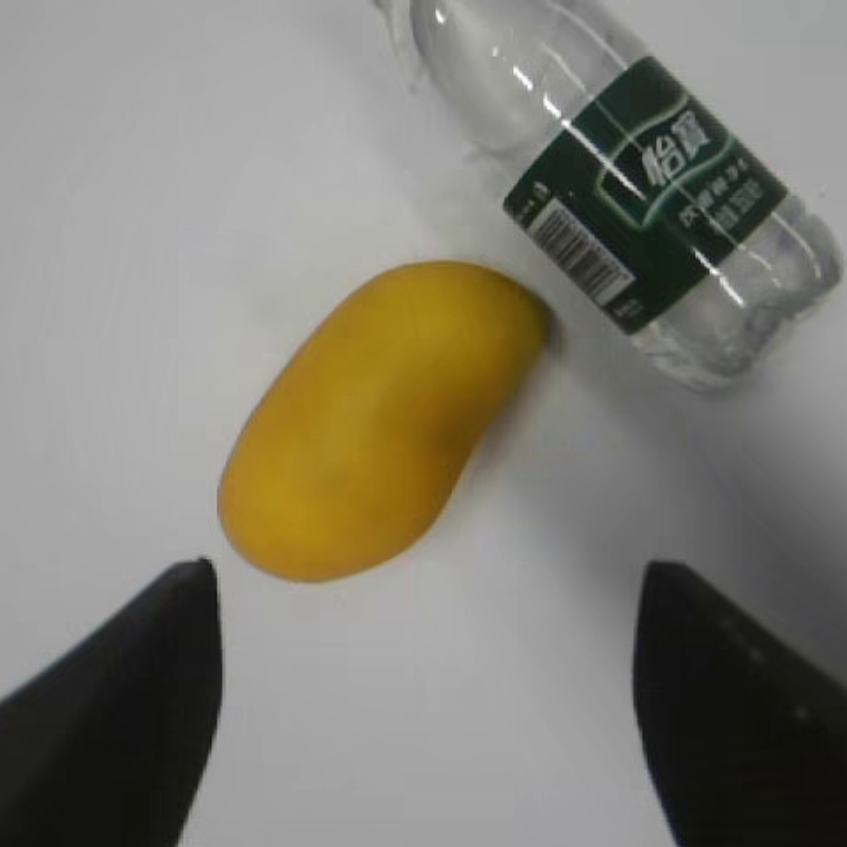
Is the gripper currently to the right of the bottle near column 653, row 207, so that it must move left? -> no
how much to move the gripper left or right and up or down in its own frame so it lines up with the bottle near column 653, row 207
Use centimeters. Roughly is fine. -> right by 6 centimeters, then up by 4 centimeters
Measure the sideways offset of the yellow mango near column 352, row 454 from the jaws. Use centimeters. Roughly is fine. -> left by 2 centimeters
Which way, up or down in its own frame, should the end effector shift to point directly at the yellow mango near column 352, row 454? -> down
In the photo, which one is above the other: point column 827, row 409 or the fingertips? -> point column 827, row 409
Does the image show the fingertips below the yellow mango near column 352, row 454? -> yes
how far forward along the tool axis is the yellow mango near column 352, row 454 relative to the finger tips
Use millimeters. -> around 123 millimeters
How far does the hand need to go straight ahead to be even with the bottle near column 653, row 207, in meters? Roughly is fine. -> around 0.13 meters
